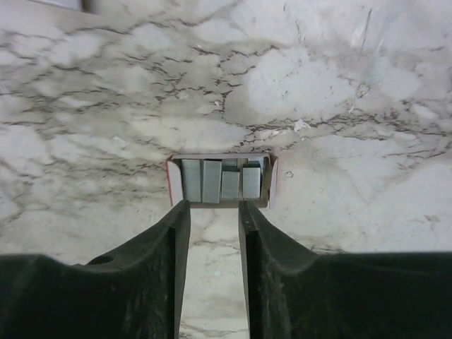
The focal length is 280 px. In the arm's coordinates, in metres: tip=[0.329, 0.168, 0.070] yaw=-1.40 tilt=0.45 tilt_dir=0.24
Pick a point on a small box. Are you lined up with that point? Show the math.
Small box: at (265, 200)
Where the gripper would land: (218, 169)
Gap right in the image: about 0.033 m
Gap up in the image: about -0.025 m
Image right, in the arm's axes = (cos(yaw), sin(yaw)) = (cos(-1.40), sin(-1.40)) = (0.170, -0.985)
Image up, in the arm's axes = (-sin(yaw), cos(yaw)) = (0.985, 0.170)
Move = gap right * image right + gap up * image up = 0.033 * (0.170, -0.985) + (-0.025) * (0.985, 0.170) = (-0.019, -0.037) m
New position = tip + move = (0.329, 0.168) + (-0.019, -0.037) = (0.310, 0.131) m
Distance to move = sqrt((-0.019)^2 + (-0.037)^2) = 0.042 m
Lined up (within 0.02 m)? 0.042 >= 0.02, so no
